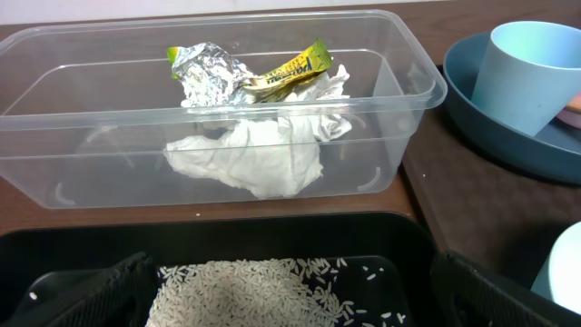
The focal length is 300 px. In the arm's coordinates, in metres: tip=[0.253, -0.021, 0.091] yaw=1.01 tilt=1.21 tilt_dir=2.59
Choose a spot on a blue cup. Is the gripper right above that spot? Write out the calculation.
Blue cup: pixel (527, 86)
Going straight down, the gripper lands: below the picture
Offset right in the picture: about 0.170 m
Offset up in the picture: about 0.147 m
Picture right, in the arm's axes = (cos(yaw), sin(yaw)) = (cos(1.01), sin(1.01)) = (0.532, 0.847)
Picture up, in the arm's axes = (-sin(yaw), cos(yaw)) = (-0.847, 0.532)
Move = offset right * picture right + offset up * picture up = 0.170 * (0.532, 0.847) + 0.147 * (-0.847, 0.532) = (-0.034, 0.222) m
New position = tip + move = (0.253, -0.021) + (-0.034, 0.222) = (0.219, 0.201) m
Distance to move = sqrt((-0.034)^2 + 0.222^2) = 0.225 m
Lined up (within 0.02 m)? 0.225 >= 0.02, so no
